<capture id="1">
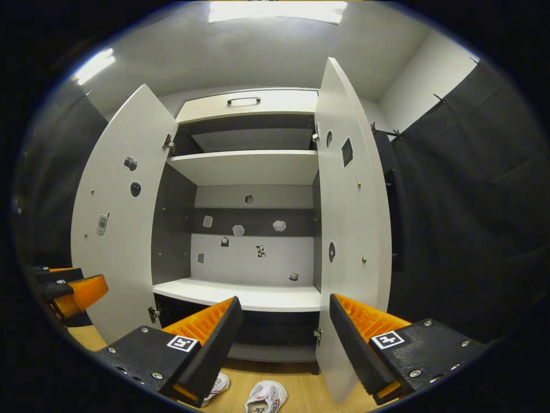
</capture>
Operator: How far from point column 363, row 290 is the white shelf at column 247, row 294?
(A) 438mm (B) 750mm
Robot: A
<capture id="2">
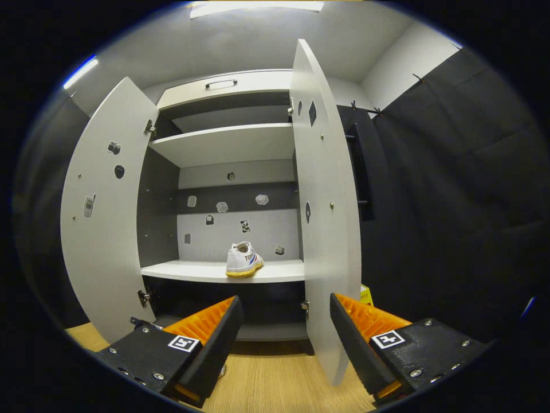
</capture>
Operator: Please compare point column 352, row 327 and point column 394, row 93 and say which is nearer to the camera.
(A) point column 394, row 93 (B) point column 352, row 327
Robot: B
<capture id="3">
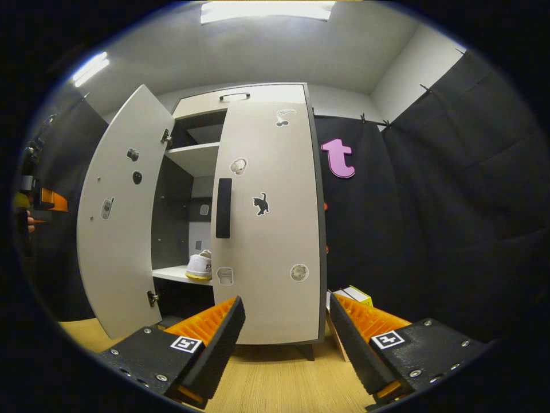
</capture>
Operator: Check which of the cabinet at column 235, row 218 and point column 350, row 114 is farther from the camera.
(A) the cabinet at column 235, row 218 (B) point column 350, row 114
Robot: B
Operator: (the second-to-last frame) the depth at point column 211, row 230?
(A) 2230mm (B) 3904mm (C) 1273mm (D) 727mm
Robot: D
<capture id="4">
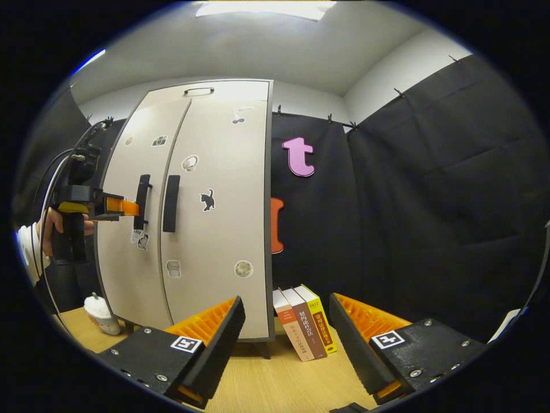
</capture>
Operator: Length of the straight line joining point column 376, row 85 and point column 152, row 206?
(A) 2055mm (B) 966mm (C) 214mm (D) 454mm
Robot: A
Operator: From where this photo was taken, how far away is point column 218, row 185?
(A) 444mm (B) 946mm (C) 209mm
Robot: A
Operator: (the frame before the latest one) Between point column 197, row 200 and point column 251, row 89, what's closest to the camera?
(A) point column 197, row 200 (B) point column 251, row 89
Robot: B
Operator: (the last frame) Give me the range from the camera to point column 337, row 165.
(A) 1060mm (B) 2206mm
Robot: A
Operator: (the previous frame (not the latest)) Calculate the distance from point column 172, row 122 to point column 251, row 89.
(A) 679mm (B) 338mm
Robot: B
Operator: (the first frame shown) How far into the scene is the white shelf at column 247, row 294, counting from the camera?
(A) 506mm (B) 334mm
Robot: A
